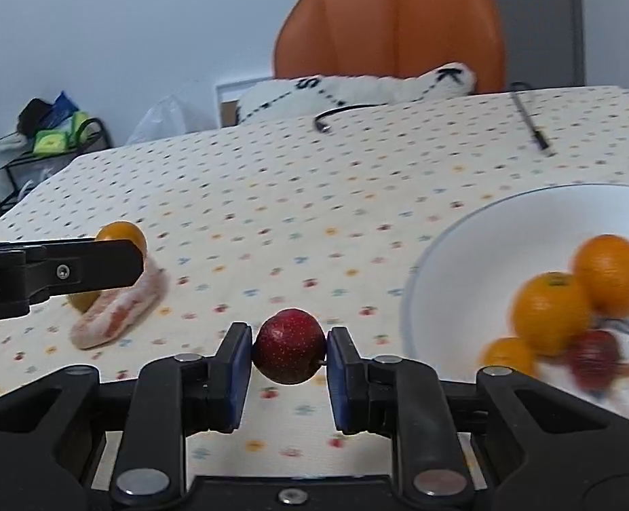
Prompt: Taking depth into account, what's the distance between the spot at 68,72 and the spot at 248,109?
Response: 1.29 m

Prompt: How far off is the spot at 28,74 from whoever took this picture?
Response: 1.81 m

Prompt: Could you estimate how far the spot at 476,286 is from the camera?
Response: 0.25 m

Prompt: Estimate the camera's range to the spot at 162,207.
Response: 0.45 m

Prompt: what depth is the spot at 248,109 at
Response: 0.97 m

